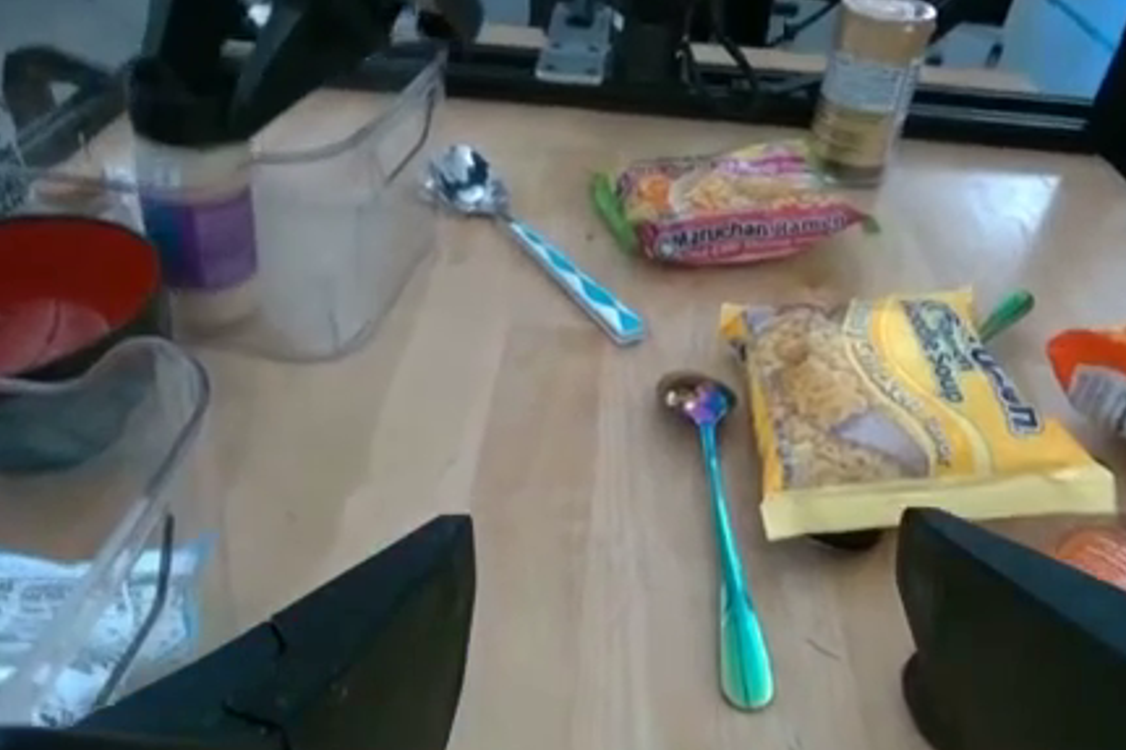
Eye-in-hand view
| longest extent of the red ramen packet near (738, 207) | 13 cm |
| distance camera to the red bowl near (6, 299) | 34 cm |
